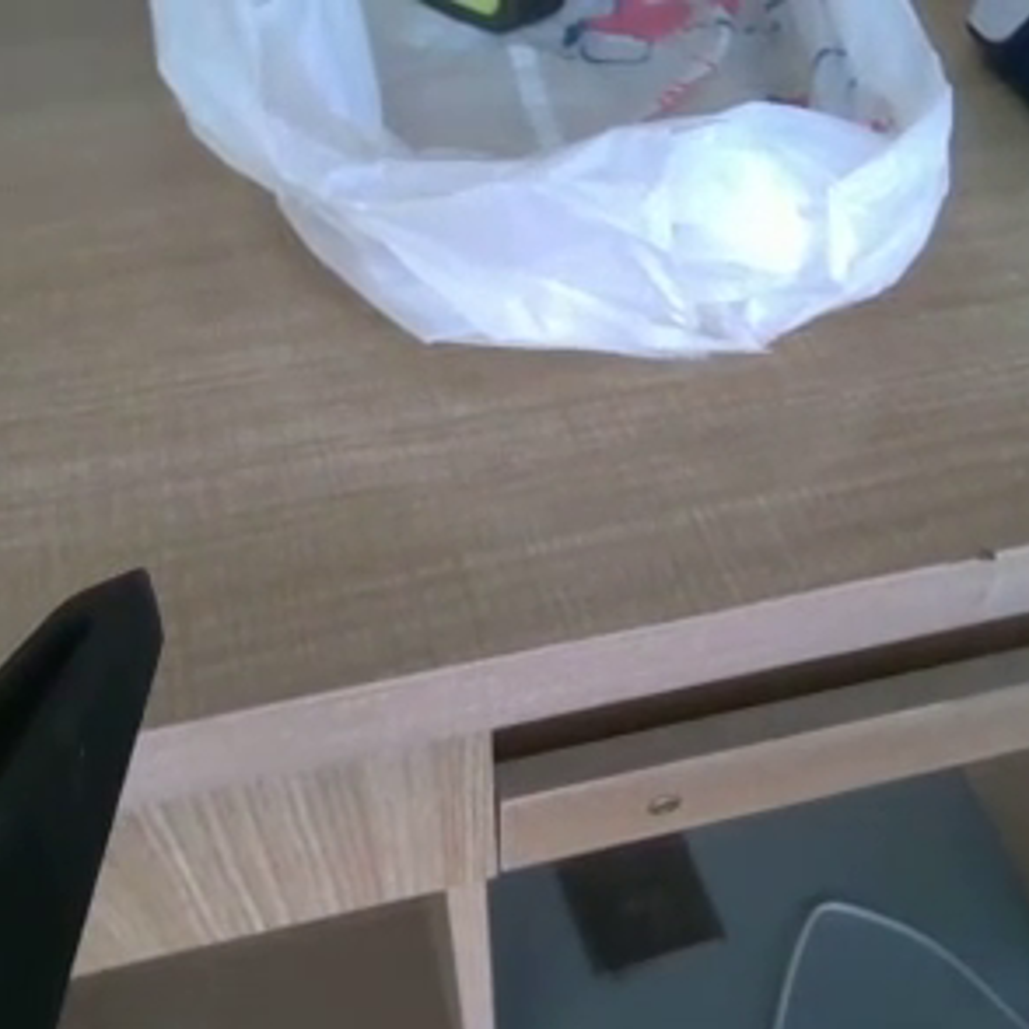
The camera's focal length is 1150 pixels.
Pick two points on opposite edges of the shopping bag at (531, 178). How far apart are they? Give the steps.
Actual span ≈ 18.2 cm
Opposite edges: (246, 178), (950, 178)
Apparent span = 950 - 246 = 704 px
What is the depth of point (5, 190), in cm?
36.7
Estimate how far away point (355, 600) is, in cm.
27.0
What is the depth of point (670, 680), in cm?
27.8
